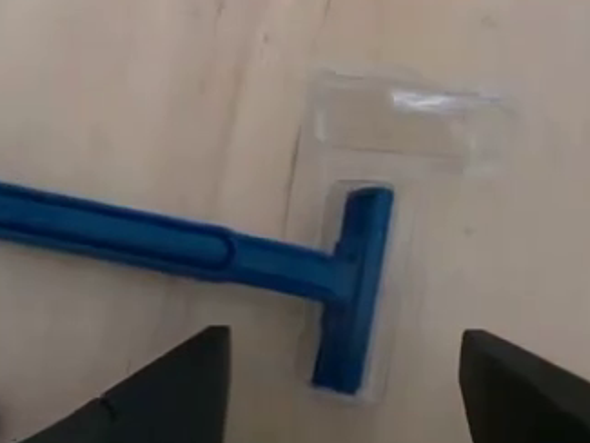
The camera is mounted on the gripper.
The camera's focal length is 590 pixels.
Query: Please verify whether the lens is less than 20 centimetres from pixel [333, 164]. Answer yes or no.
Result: yes
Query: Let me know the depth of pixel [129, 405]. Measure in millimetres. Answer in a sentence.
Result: The camera sees pixel [129, 405] at a depth of 70 millimetres.
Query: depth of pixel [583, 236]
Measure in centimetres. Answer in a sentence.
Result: In this image, the depth of pixel [583, 236] is roughly 12.8 centimetres.
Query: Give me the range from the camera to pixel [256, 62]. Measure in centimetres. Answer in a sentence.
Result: The depth of pixel [256, 62] is 12.4 centimetres.
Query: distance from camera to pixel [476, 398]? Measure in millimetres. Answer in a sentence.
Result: Seen from the camera, pixel [476, 398] lies at a depth of 97 millimetres.
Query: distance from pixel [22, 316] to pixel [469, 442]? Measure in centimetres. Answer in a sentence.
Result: The estimated distance from pixel [469, 442] to pixel [22, 316] is 8.9 centimetres.
